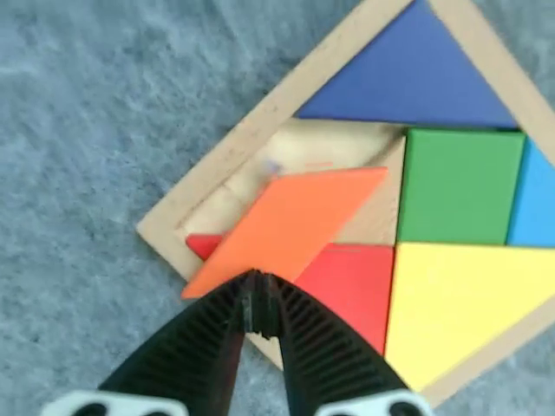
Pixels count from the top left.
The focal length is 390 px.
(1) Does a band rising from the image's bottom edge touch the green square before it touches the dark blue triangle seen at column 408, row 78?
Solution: yes
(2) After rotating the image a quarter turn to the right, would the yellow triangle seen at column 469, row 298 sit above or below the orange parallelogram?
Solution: below
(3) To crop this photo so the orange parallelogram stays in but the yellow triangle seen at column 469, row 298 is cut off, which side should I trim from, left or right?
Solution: right
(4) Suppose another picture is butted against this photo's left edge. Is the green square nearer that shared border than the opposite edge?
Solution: no
